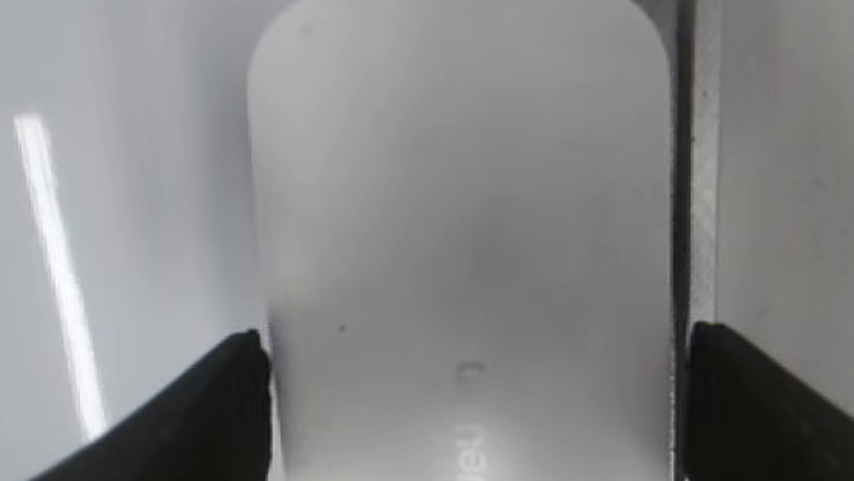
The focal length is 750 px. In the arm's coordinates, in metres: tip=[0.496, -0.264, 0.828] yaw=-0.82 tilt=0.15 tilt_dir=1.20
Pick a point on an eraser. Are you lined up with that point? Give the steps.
Eraser: at (464, 279)
Where the gripper would land: (474, 373)
Gap right in the image ~ -0.002 m
Gap up in the image ~ 0.015 m
Image right, in the arm's axes = (cos(yaw), sin(yaw)) = (cos(-0.82), sin(-0.82)) = (0.682, -0.731)
Image up, in the arm's axes = (-sin(yaw), cos(yaw)) = (0.731, 0.682)
Move = gap right * image right + gap up * image up = -0.002 * (0.682, -0.731) + 0.015 * (0.731, 0.682) = (0.010, 0.012) m
Goal = tip + move = (0.496, -0.264) + (0.010, 0.012) = (0.506, -0.252) m
Distance to move = sqrt(0.010**2 + 0.012**2) = 0.016 m
Lined up (within 0.02 m)? 0.016 < 0.02, so yes
